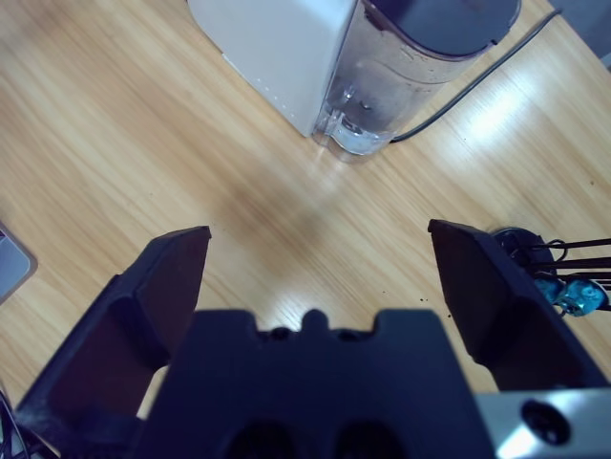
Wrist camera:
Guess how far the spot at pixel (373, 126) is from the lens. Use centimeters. 23.9 cm
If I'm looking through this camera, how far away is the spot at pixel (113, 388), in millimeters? 66 mm
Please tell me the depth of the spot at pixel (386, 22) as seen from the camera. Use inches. 5.8 in
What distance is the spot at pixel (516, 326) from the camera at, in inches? 2.9 in
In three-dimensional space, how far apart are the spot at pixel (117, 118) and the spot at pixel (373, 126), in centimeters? 25.0 cm
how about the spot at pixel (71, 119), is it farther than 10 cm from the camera yes
